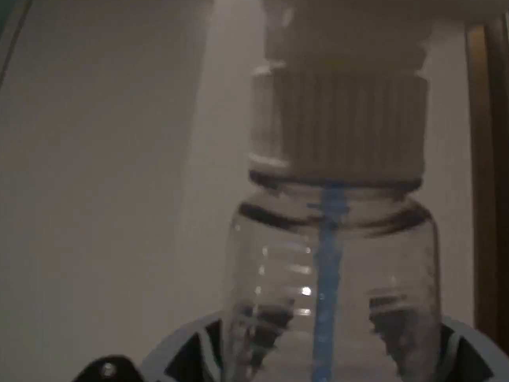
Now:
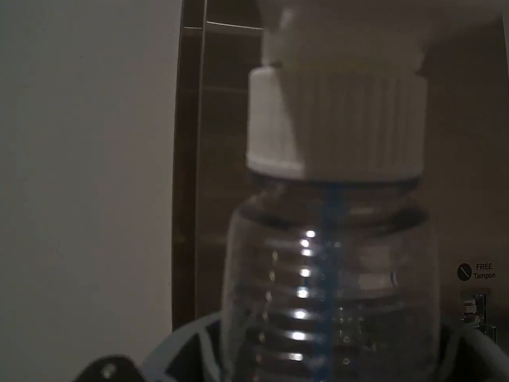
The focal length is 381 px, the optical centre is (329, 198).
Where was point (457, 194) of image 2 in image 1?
out of view
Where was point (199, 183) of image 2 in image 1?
out of view
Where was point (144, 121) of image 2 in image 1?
[450, 180]
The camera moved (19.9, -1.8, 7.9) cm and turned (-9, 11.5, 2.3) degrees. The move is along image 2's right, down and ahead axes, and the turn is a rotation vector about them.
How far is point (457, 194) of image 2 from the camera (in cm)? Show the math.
Same point in image 1: out of view, so can't triangulate
Depth by eye ≈ 35.0 cm
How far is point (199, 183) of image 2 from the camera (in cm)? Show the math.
Same point in image 1: out of view, so can't triangulate
Depth by eye ≈ 27.4 cm
